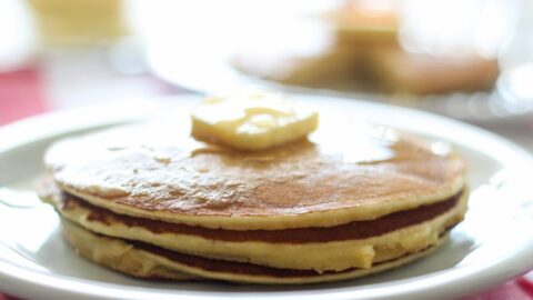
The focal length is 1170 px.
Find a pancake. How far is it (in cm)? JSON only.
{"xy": [255, 202], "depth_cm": 33.9}
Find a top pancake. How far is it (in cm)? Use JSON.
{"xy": [252, 178], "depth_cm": 35.2}
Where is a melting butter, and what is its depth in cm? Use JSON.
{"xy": [252, 120], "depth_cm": 37.4}
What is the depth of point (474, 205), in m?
0.400
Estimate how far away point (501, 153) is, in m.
0.429
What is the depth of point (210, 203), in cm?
33.8
